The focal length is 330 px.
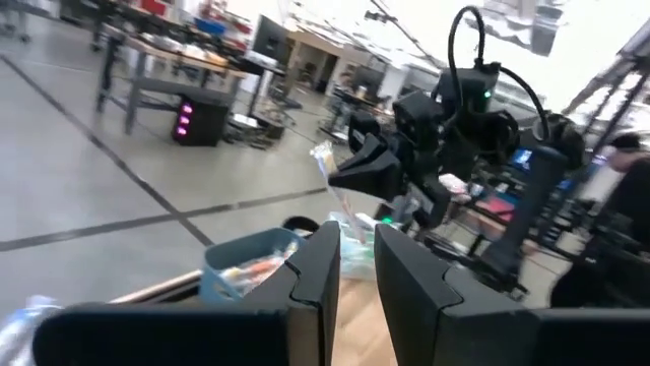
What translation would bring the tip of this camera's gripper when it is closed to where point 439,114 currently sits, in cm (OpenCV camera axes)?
(12.5, -10.5, 28.5)

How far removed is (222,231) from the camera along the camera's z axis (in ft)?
7.917

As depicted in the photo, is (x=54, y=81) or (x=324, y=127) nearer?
(x=54, y=81)

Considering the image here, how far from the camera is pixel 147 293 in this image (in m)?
0.452

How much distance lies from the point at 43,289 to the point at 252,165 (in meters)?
2.707

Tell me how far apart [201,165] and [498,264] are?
320.3cm

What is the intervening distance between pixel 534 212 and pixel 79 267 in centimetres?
191.6

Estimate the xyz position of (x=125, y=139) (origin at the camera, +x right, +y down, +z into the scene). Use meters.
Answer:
(-2.006, -0.457, 3.255)

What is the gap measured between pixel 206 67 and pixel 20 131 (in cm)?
175.0

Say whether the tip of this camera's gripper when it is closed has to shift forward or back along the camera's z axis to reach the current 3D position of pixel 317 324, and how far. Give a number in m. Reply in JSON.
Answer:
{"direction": "back", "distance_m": 0.054}

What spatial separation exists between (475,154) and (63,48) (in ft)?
22.232

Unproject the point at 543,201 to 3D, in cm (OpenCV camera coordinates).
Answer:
(42.7, 3.2, 64.3)

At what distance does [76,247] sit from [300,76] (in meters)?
4.840

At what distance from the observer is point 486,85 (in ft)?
1.319

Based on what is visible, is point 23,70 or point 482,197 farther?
point 23,70

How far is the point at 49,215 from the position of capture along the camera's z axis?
1.865 meters

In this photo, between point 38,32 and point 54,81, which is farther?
point 38,32

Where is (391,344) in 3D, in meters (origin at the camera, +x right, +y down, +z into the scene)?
(0.112, 0.275, 0.570)

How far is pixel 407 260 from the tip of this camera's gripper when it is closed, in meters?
0.034

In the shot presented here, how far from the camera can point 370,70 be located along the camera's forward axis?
568.0 cm

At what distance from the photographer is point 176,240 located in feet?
6.893

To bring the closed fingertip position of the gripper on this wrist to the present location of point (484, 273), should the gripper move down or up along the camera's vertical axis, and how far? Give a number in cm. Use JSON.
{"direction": "down", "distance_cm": 18.4}

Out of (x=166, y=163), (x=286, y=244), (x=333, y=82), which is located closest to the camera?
(x=286, y=244)

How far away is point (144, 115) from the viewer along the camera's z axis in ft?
13.390

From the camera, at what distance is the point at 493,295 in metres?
0.061

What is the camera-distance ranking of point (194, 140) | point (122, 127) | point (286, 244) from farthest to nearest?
1. point (194, 140)
2. point (122, 127)
3. point (286, 244)

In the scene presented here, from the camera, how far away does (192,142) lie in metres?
3.803
